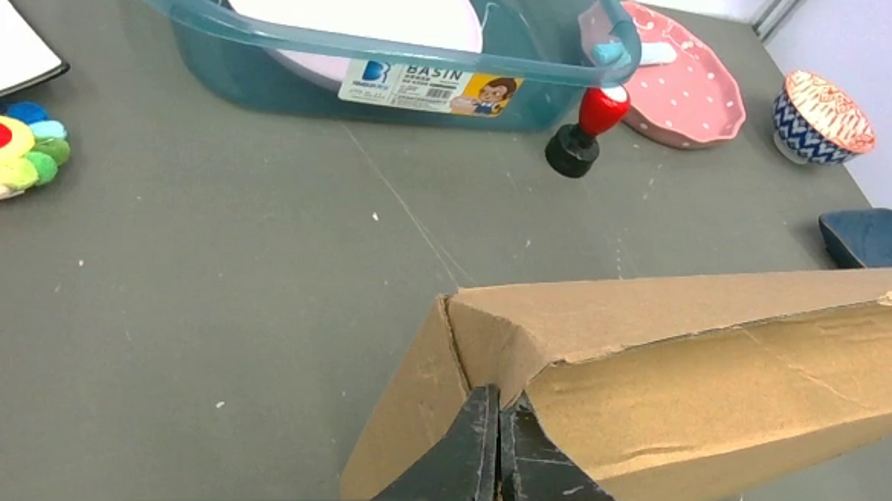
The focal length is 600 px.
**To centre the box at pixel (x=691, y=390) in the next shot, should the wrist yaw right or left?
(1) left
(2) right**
2

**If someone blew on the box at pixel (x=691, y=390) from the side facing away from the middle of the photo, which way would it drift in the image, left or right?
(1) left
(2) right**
1

